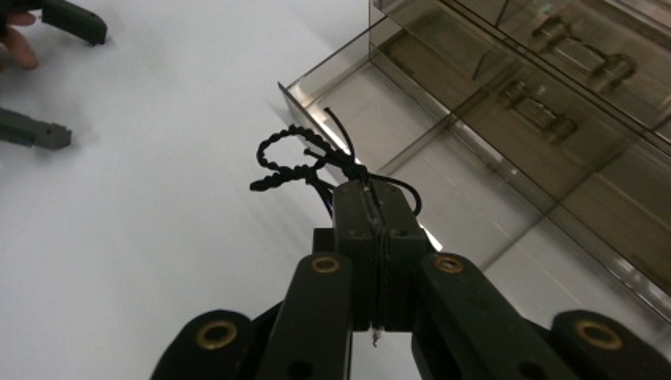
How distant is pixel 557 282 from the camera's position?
0.17 m

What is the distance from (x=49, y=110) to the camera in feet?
0.84

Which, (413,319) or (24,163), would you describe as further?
(24,163)

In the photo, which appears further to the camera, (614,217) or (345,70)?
(345,70)

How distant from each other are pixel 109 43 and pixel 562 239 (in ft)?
1.14

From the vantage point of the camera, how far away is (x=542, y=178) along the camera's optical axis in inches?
7.59

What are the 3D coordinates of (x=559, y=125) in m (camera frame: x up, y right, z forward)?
(0.028, 0.097, 0.146)

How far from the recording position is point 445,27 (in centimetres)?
17.3

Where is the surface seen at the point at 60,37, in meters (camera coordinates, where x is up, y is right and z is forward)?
(0.127, -0.225, 0.281)

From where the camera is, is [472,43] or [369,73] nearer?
[472,43]

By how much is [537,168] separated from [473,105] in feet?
0.17

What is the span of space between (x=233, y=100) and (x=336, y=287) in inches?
8.03

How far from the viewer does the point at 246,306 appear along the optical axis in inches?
7.39

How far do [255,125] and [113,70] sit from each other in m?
0.13

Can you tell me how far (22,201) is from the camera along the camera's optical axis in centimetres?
22.6

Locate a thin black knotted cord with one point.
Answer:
[293, 159]

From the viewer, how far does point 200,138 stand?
231 mm

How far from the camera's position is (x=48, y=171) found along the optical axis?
23.4 centimetres
